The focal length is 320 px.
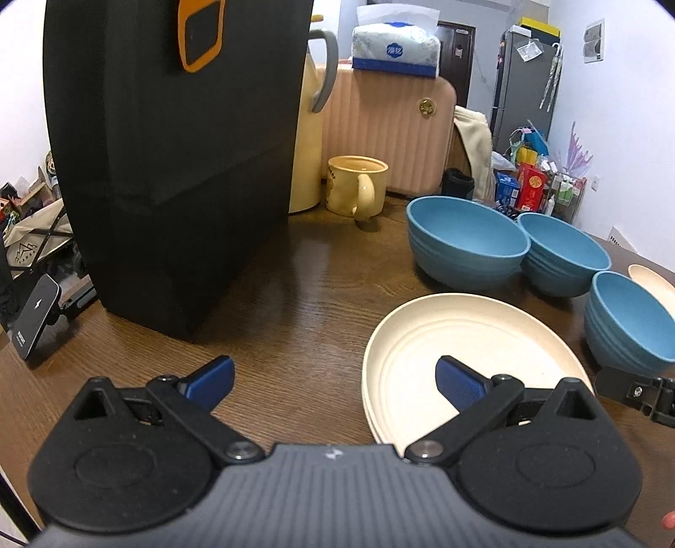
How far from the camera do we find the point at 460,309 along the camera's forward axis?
28.1 centimetres

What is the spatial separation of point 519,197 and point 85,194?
212.6 centimetres

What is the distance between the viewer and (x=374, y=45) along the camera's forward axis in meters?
0.402

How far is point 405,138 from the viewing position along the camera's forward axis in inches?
19.78

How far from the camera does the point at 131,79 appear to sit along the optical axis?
5.21 inches

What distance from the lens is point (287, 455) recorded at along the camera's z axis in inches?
2.26

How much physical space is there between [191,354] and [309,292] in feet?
0.456

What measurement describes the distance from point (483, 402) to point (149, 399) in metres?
0.099

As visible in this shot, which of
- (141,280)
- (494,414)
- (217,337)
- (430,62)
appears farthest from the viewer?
(430,62)

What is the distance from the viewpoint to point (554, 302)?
34.4 cm

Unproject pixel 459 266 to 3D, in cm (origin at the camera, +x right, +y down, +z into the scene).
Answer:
(12.3, -1.4, 29.7)

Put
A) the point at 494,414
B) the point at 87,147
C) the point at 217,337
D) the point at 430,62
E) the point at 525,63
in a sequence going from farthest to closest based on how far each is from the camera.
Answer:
the point at 525,63 → the point at 430,62 → the point at 217,337 → the point at 87,147 → the point at 494,414

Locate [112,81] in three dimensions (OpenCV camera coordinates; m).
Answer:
(-0.143, -0.128, 0.132)

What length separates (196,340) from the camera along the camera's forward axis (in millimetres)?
264

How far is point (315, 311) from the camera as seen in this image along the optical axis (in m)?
0.310

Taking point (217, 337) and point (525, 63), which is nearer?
point (217, 337)

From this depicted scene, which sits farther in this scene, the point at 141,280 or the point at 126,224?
the point at 141,280

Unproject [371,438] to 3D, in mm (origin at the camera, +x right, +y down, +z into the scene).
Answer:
(25, 111, 202)

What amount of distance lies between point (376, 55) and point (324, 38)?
120 mm

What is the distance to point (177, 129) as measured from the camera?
181 mm

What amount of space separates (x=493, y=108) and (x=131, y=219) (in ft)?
11.187

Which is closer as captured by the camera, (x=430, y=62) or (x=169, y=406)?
(x=169, y=406)

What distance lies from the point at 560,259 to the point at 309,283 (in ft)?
0.952
